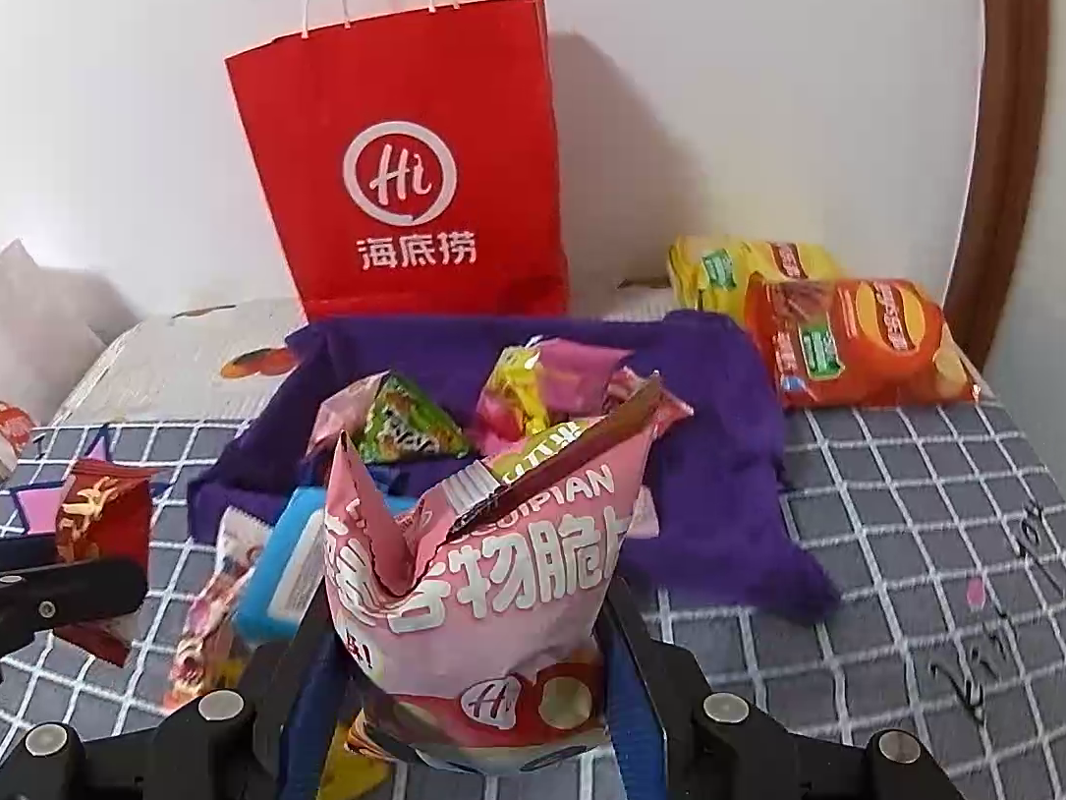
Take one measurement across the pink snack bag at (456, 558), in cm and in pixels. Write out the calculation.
Real size ≈ 4.4 cm
Edge pixels: (325, 537), (607, 583)
Size in pixels = sqrt((607 - 325)^2 + (583 - 537)^2) = 286 px
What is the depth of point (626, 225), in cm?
54.7
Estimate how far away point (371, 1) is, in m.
0.419
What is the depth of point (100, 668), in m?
0.300
